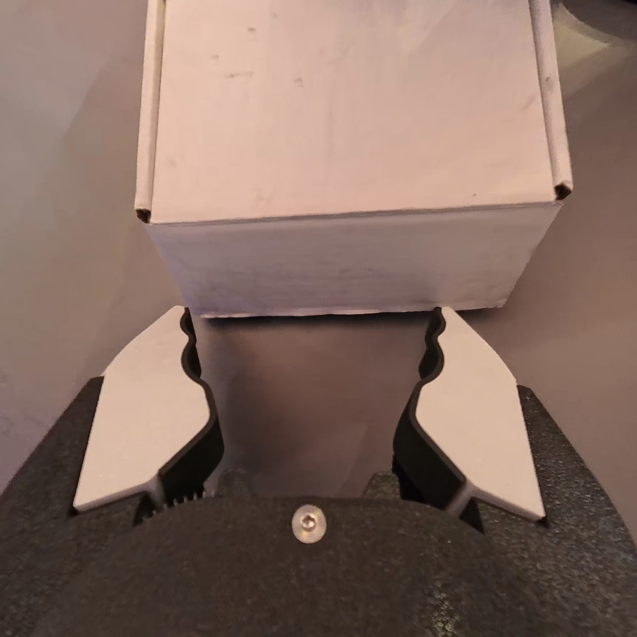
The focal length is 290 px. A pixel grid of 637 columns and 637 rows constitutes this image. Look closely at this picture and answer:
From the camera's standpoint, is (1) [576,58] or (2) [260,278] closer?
(2) [260,278]

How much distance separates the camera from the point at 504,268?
0.395 feet

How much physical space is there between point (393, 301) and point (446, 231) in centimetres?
4.1

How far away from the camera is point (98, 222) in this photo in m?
0.17

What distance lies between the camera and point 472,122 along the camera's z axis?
0.335ft

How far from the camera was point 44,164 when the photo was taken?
179 millimetres

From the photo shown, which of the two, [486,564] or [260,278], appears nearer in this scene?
[486,564]

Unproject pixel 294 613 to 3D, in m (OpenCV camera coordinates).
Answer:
(-0.003, 0.041, 0.040)

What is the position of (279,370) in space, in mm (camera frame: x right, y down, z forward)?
(-20, 28, 150)

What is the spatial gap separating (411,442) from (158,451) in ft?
0.19

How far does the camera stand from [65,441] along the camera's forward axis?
0.210ft

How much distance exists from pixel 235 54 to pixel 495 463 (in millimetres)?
160

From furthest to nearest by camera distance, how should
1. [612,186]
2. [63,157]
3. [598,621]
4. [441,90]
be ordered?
[63,157] > [612,186] > [441,90] > [598,621]

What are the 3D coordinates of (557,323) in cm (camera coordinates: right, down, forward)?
(11.7, 0.3, 14.5)

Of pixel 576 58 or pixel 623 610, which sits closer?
pixel 623 610

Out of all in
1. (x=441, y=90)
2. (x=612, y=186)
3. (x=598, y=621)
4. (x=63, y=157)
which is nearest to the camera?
(x=598, y=621)

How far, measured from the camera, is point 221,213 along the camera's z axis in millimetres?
102

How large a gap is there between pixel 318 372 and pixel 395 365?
0.128ft

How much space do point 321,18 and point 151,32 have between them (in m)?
0.07

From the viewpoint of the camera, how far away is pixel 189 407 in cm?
7.3

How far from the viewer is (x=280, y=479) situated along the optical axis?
0.14 meters

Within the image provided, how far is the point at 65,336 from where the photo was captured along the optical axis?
0.528 ft

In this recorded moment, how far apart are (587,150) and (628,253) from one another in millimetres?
58
